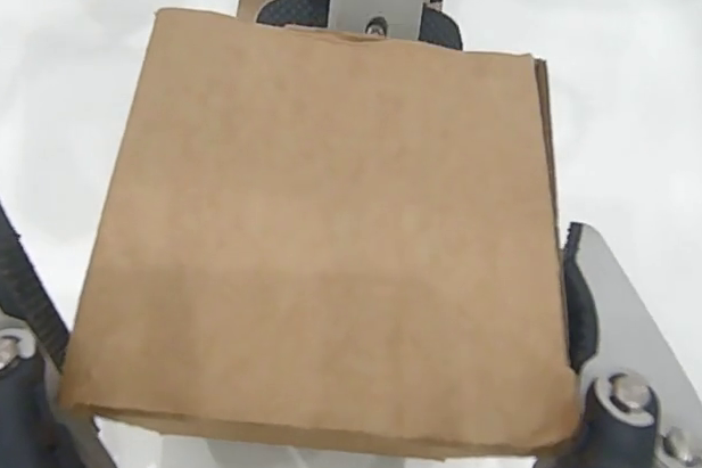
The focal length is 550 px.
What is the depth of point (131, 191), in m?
0.098
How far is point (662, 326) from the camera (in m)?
0.178
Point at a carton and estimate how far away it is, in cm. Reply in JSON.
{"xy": [327, 243], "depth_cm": 9.6}
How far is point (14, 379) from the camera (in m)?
0.078
